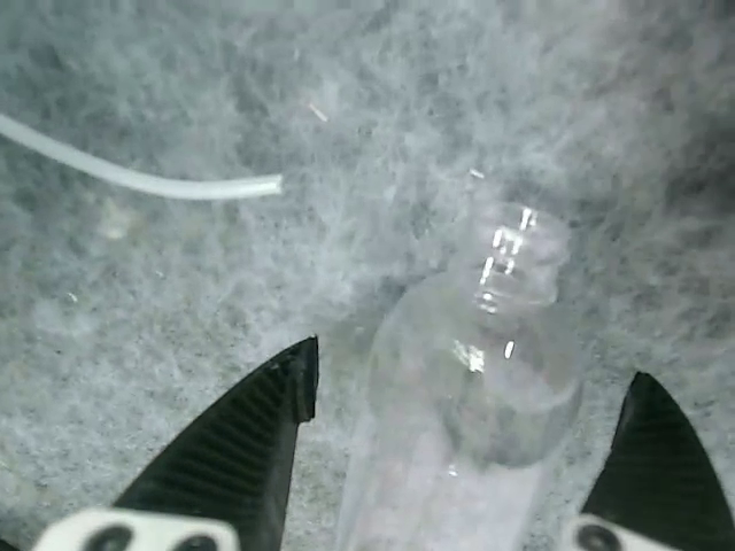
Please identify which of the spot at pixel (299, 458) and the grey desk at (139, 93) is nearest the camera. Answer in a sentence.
Comparing how far the spot at pixel (299, 458) and the grey desk at (139, 93) are from the camera, the nearer is the grey desk at (139, 93).

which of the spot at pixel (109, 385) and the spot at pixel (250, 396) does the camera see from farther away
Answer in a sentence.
Of the spot at pixel (109, 385) and the spot at pixel (250, 396), the one farther from the camera is the spot at pixel (109, 385).

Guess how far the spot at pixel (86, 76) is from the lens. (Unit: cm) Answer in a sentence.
The distance from the camera to the spot at pixel (86, 76) is 9.5 centimetres.

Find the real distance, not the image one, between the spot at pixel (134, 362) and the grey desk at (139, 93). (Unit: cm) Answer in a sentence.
The distance from the spot at pixel (134, 362) to the grey desk at (139, 93) is 6.9 centimetres.

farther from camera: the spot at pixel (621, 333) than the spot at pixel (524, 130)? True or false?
true

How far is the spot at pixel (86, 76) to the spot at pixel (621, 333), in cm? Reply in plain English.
Straight-line distance, the spot at pixel (86, 76) to the spot at pixel (621, 333): 12.3 centimetres.

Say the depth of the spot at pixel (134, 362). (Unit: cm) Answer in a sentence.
The camera sees the spot at pixel (134, 362) at a depth of 13.3 centimetres.

